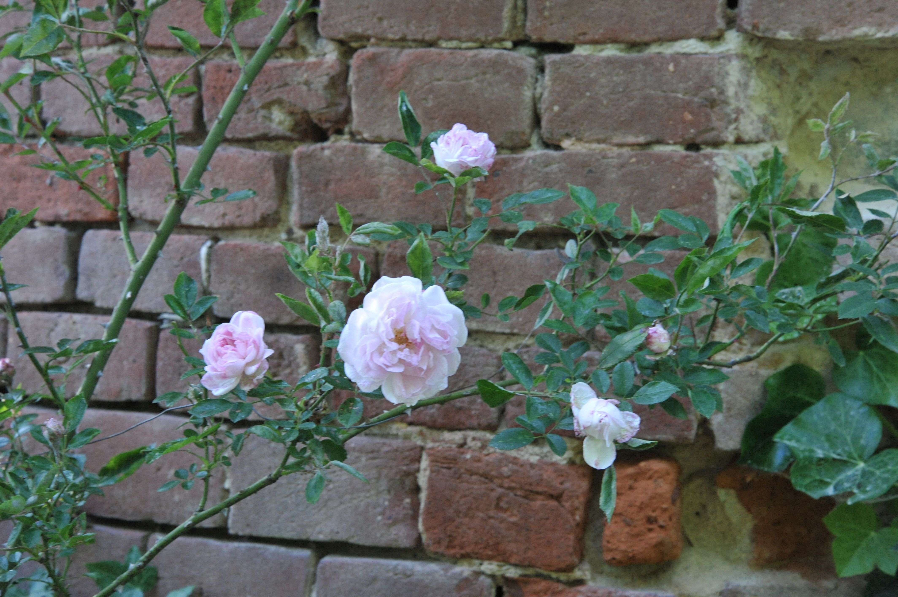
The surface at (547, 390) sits 681 millimetres from the camera.
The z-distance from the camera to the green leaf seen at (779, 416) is 803 millimetres.
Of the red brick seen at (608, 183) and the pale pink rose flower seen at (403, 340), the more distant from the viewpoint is the red brick.
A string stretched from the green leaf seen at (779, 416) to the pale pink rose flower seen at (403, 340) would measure 352 millimetres.
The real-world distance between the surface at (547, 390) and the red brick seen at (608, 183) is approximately 223 millimetres.
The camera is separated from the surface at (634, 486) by 818 millimetres.
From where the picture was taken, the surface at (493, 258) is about 842 millimetres away.
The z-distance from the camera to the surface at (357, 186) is 868 millimetres.
